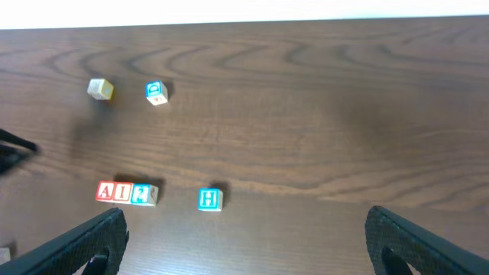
Counting only the direction the gripper points, the block at pixel (209,194) is ahead of the jaw tips by 23 centimetres.
The arm's lateral step to align the jaws with the block at pixel (209,194) is 5 centimetres to the left.
